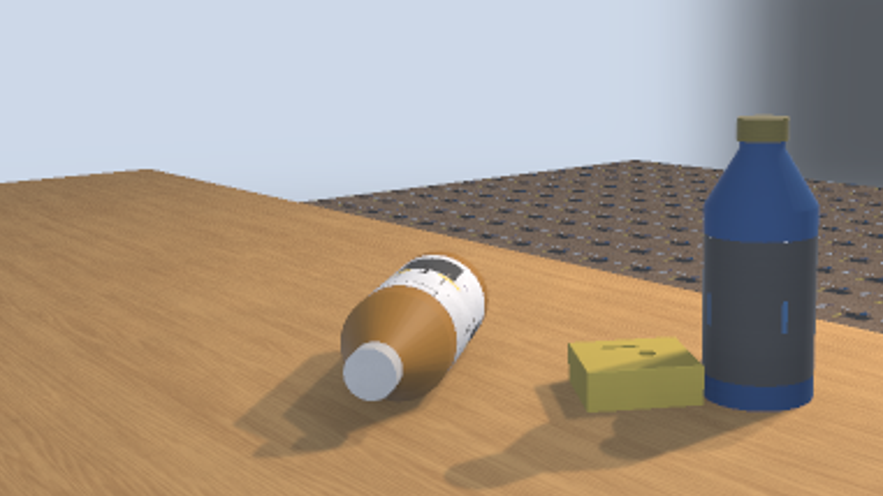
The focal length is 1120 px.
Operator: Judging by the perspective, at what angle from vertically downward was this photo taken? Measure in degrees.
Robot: around 79 degrees
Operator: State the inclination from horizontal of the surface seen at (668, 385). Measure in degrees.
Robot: around 90 degrees
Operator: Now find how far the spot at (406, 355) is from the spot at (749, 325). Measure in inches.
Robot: around 8 inches
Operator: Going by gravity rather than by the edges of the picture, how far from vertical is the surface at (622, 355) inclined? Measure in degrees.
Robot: around 90 degrees
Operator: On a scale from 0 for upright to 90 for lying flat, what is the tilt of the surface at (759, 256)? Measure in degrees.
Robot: around 0 degrees
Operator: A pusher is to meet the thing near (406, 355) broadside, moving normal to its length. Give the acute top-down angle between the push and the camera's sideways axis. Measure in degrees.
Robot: around 13 degrees
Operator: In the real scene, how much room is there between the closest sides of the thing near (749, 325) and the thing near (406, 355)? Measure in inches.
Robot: around 6 inches
